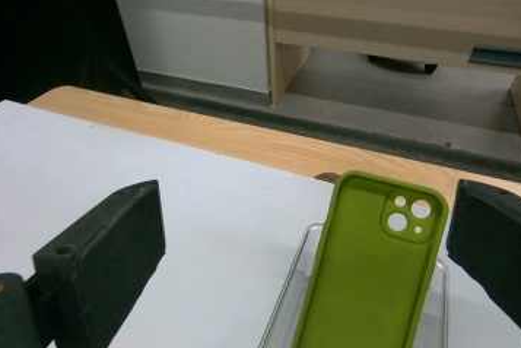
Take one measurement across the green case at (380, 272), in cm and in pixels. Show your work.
True size ≈ 7.5 cm
Edges: (315, 255), (428, 285)
Size in the image = sqrt((428 - 315)^2 + (285 - 255)^2) = 117 px
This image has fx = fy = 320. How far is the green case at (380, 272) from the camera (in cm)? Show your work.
Depth = focal length * true size / size in the image = 320 * 7.5 / 117 = 20.5 cm
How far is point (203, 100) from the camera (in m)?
1.704
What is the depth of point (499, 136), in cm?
141.0
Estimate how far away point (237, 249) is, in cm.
30.8
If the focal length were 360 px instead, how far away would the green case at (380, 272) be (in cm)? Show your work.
Depth = focal length * true size / size in the image = 360 * 7.5 / 117 = 23.1 cm
